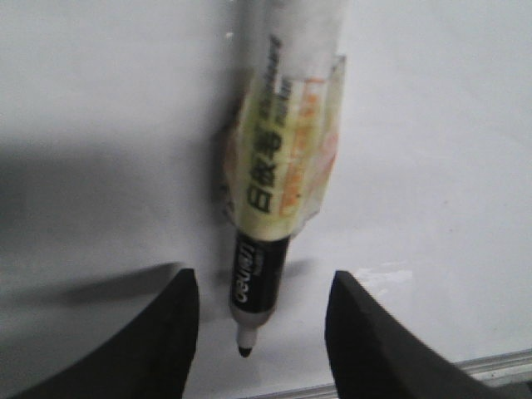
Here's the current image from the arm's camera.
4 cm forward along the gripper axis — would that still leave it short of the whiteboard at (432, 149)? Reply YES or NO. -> NO
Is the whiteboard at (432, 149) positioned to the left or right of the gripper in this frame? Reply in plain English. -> Hmm, right.
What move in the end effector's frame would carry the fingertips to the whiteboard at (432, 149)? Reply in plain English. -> In the end effector's own frame, reaching the whiteboard at (432, 149) takes a move of 4.9 cm right, 3.8 cm up and 1.9 cm forward.
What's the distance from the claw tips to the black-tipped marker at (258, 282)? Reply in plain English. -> The fingertips are 0.7 cm from the black-tipped marker at (258, 282).
